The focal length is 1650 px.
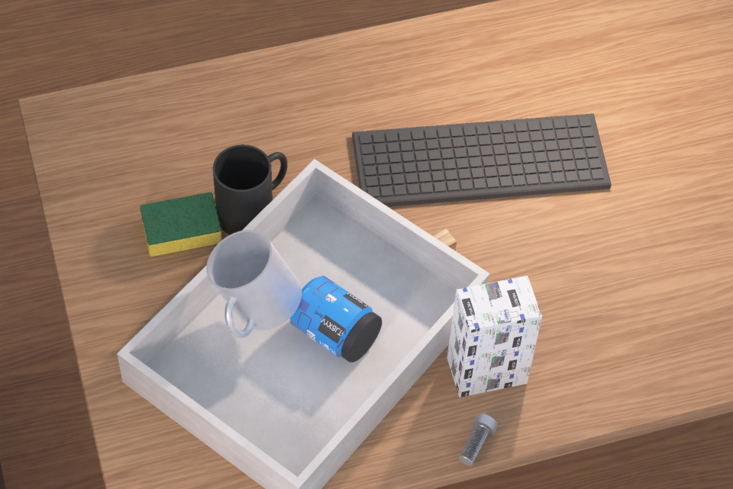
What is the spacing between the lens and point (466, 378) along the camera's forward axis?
2.128 meters

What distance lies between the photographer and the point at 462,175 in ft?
7.706

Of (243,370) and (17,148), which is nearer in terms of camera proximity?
(243,370)

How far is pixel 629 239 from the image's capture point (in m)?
2.316

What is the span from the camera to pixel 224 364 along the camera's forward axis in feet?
7.159

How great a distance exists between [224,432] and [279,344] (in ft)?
0.637

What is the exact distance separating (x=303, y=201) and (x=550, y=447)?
49.2 cm

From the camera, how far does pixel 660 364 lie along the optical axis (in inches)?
86.78

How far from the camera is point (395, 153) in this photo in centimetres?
236.7

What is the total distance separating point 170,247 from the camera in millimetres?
2269

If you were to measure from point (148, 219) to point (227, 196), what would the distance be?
12.6 centimetres

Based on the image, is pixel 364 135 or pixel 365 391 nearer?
pixel 365 391

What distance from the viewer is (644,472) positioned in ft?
9.637

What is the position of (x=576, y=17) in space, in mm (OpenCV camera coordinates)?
(324, -351, 2544)

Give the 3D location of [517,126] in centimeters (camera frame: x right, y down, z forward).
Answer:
(22.0, -17.2, 240.1)

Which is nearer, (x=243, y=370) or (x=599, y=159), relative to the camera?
(x=243, y=370)

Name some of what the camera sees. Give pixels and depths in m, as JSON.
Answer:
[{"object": "sponge", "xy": [181, 224], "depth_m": 2.266}, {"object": "box", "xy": [493, 335], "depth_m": 2.050}]

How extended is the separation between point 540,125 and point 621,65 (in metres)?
0.185
